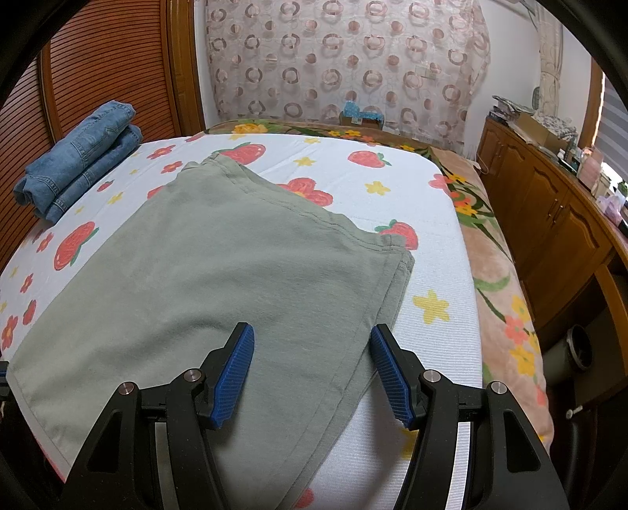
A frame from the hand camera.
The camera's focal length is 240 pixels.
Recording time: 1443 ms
- In terms of distance from the camera, by what margin does the spot at column 506, row 288 exceed the spot at column 301, row 448?
- 38.7 cm.
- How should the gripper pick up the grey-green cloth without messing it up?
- Pinch an edge and lift slowly.
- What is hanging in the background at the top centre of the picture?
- It's a sheer curtain with a pattern of rings and dots.
- If I'm looking through this camera, how far away is the spot at column 250, row 310?
- 12.8 cm.
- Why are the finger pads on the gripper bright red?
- The pads on the gripper's fingers are actually blue, not red.
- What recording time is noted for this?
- The noted recording time is 1443 ms.
